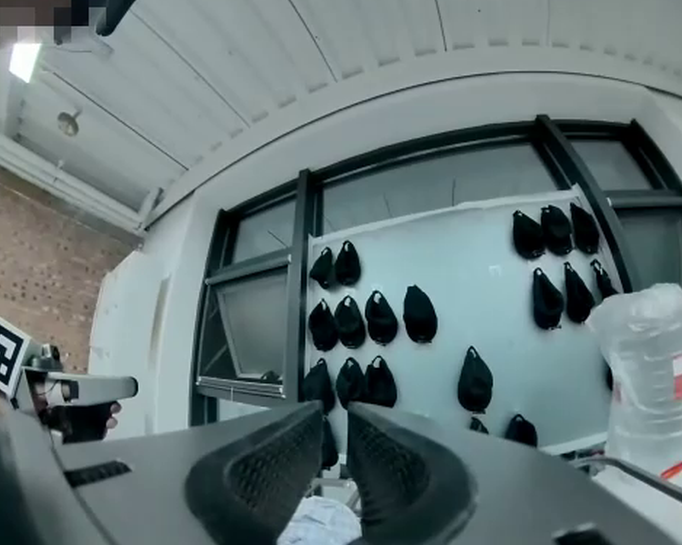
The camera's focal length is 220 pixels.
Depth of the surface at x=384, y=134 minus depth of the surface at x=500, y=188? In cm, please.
The surface at x=384, y=134 is 19 cm farther back.
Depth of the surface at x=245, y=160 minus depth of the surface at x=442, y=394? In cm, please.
The surface at x=245, y=160 is 70 cm farther back.
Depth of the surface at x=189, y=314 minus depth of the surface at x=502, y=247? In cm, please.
The surface at x=189, y=314 is 50 cm farther back.
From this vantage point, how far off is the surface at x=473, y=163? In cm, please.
The camera is 126 cm from the surface at x=473, y=163.
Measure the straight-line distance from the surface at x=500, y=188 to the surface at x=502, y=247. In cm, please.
The distance is about 47 cm.
